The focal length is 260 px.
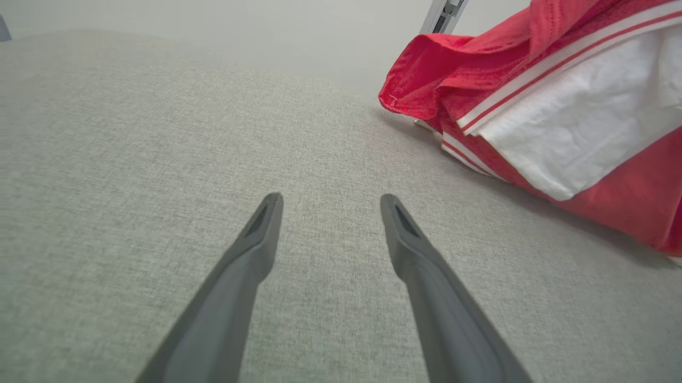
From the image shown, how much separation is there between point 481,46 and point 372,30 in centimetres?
45.4

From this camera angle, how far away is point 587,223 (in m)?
0.249

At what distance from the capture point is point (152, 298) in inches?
4.52

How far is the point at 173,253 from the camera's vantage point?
5.12 inches

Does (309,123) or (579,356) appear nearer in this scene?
(579,356)

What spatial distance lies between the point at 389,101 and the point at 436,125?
58 mm

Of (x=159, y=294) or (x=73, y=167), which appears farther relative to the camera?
(x=73, y=167)

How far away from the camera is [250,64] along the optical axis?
12.96 inches

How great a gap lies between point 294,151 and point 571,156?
0.219 metres

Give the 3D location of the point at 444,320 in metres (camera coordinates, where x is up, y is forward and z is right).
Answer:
(-0.031, 0.059, 0.024)

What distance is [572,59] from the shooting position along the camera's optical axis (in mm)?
178

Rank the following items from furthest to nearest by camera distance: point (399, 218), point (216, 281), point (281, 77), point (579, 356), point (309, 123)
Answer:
point (281, 77) → point (309, 123) → point (579, 356) → point (399, 218) → point (216, 281)

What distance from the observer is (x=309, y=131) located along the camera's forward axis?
237 millimetres

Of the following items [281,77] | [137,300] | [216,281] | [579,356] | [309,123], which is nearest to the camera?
[216,281]

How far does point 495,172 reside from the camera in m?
0.246

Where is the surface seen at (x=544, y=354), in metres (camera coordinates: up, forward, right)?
(-0.098, 0.143, 0.117)

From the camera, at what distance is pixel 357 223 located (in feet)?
0.565

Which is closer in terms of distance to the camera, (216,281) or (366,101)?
(216,281)

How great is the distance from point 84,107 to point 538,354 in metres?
0.346

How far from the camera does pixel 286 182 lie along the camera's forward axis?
7.18 inches

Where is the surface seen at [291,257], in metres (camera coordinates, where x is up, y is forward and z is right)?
(-0.041, 0.145, -0.027)

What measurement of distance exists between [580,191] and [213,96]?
1.092 feet

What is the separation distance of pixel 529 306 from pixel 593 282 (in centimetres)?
8.1
